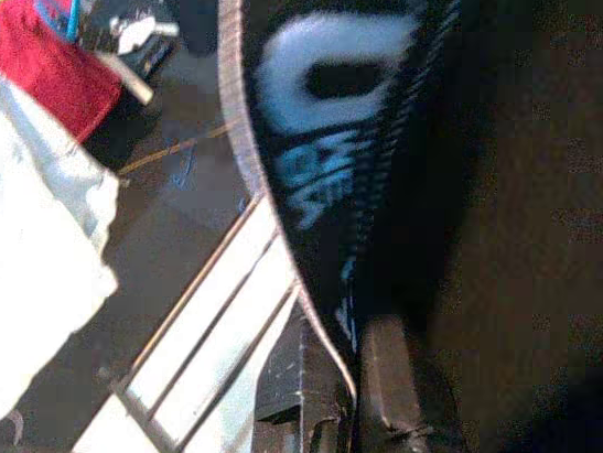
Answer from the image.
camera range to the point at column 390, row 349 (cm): 6.9
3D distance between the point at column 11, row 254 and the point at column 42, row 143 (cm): 15.2
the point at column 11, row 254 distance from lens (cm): 40.0
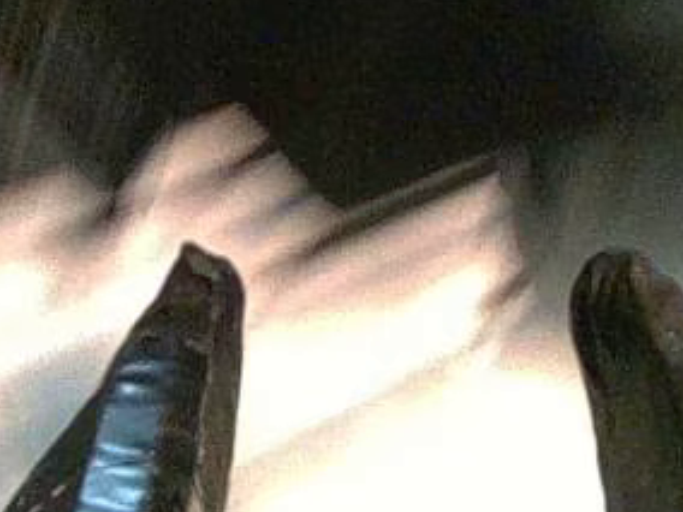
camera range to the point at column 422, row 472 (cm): 82.2
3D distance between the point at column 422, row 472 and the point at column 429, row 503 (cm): 2.5
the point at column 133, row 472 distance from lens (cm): 7.0
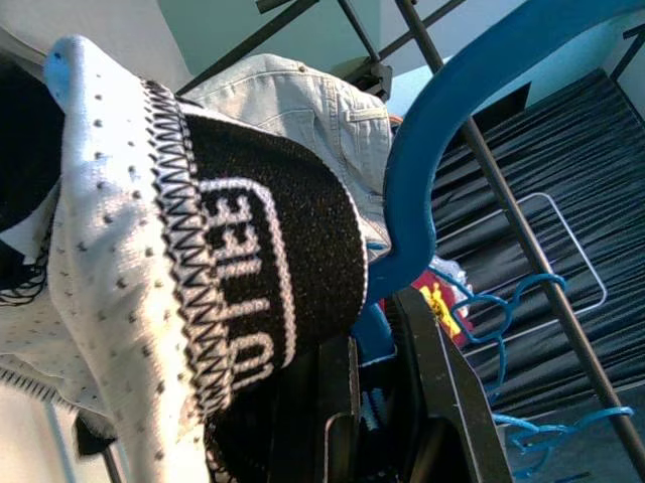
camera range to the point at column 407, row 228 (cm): 6.4
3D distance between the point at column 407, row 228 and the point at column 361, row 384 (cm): 2.9
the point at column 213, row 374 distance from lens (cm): 6.3
